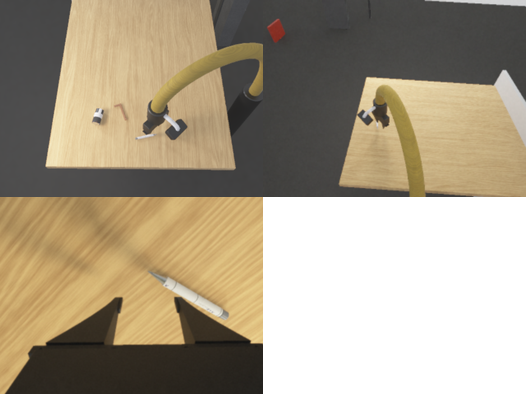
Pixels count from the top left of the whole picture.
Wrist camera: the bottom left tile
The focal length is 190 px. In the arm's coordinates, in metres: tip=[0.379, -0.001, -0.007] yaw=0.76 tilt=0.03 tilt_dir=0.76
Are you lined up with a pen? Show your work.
Pen: at (190, 295)
Spot straight below the gripper: (147, 288)
Gap right in the picture ≈ 0.038 m
Gap up in the picture ≈ -0.003 m
Picture right, in the arm's axes = (cos(yaw), sin(yaw)) = (cos(0.76), sin(0.76)) = (0.725, 0.689)
Picture up, in the arm's axes = (-sin(yaw), cos(yaw)) = (-0.689, 0.725)
Move = gap right × picture right + gap up × picture up = 0.038 × (0.725, 0.689) + (-0.003) × (-0.689, 0.725) = (0.030, 0.024) m
Goal = tip + move = (0.379, -0.001) + (0.030, 0.024) = (0.409, 0.023) m
Length of the move = √(0.030² + 0.024²) = 0.038 m
Lined up (within 0.02 m)? 0.038 ≥ 0.02, so no
